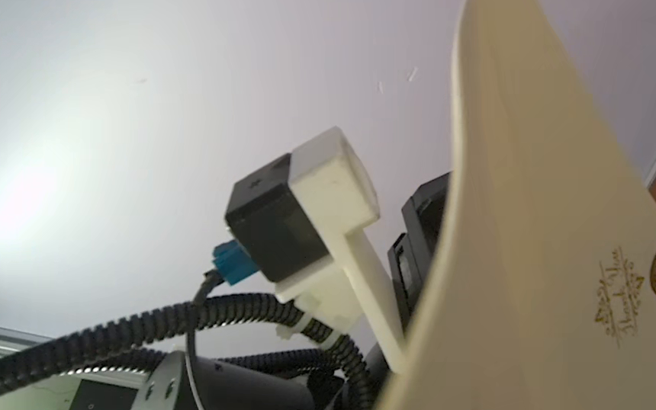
The point at (216, 229) appears at a camera distance of 75 cm.
Comparing how far the point at (46, 32) and the point at (414, 381) are from the camera, the nearer is the point at (414, 381).
By my estimate, the point at (432, 84) is 63 cm from the camera.
Looking at the point at (333, 22) and the point at (155, 251), what sits nearer the lens is the point at (333, 22).
Measured from the camera, the point at (44, 308) is 83 cm away.
The Euclidean distance from the point at (44, 308) to the point at (333, 22) measures 56 cm.
